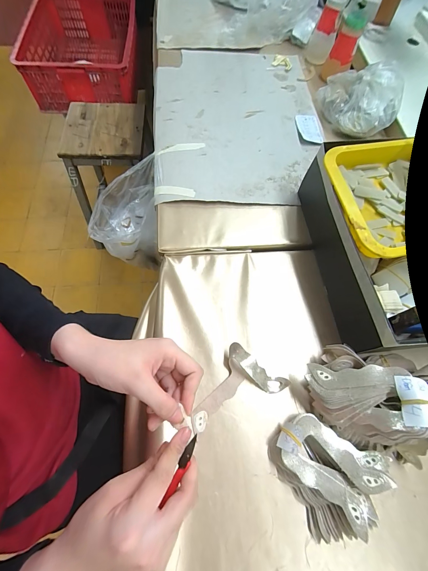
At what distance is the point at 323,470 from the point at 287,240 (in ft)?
1.144

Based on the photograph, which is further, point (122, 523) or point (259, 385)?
point (259, 385)

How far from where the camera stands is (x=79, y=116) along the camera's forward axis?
0.883 metres

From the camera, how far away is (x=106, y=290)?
46.06 inches

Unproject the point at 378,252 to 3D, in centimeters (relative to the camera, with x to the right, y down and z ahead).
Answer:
(21.6, -4.4, 33.9)

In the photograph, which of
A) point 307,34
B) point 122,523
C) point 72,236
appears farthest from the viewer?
point 72,236

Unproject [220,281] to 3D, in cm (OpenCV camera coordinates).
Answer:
(1.1, -0.7, 44.2)

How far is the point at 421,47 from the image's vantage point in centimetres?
67.9

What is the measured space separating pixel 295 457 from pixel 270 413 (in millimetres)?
60

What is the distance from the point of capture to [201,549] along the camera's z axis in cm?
30.2

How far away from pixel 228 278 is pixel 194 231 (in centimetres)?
10.7

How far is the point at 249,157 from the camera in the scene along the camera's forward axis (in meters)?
0.549

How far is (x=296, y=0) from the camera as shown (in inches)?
25.18

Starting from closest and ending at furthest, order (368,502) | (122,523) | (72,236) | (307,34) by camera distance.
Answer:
(122,523) < (368,502) < (307,34) < (72,236)

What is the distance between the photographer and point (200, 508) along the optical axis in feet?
1.040

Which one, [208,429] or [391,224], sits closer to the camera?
[208,429]

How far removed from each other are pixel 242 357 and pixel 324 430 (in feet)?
0.451

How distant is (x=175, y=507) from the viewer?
213 mm

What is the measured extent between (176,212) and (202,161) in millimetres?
137

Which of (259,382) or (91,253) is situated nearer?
(259,382)

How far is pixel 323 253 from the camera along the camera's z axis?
471mm

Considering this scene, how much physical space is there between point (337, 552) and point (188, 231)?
489mm

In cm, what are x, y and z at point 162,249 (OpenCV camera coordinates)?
(-9.1, -6.3, 45.2)
